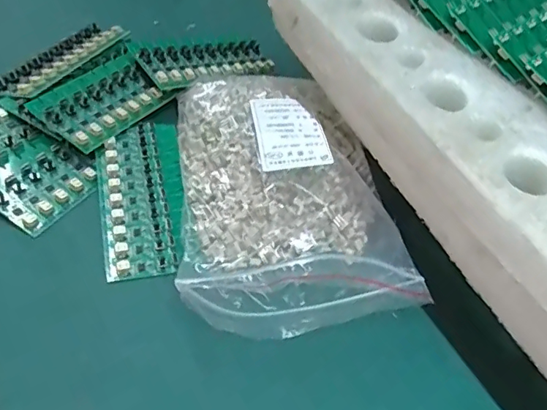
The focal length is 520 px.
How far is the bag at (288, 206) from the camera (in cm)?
37.8
